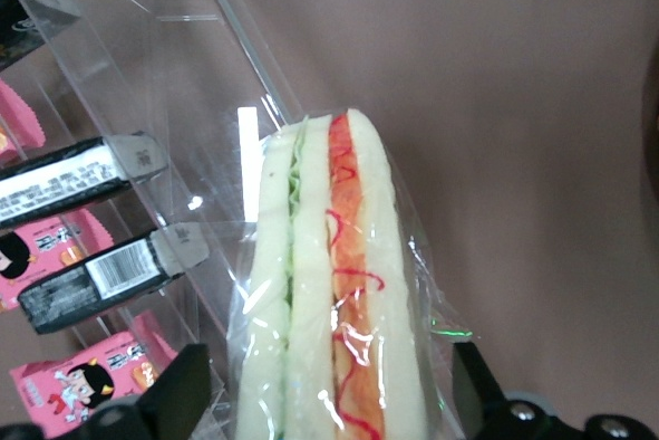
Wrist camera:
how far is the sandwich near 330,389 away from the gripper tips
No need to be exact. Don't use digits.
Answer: forty-two millimetres
